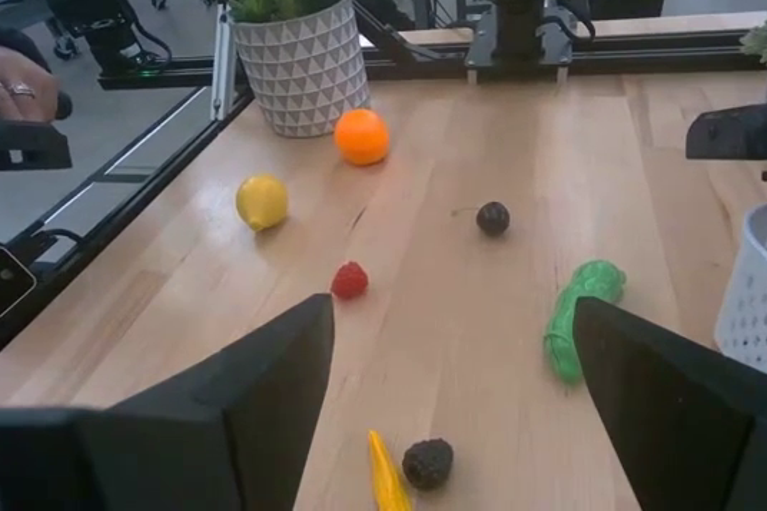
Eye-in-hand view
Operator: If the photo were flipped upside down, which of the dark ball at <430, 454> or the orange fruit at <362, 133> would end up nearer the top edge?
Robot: the dark ball
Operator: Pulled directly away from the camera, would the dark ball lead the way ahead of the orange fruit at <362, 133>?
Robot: no
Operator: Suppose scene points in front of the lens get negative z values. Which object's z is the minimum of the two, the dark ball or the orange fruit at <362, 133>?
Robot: the orange fruit
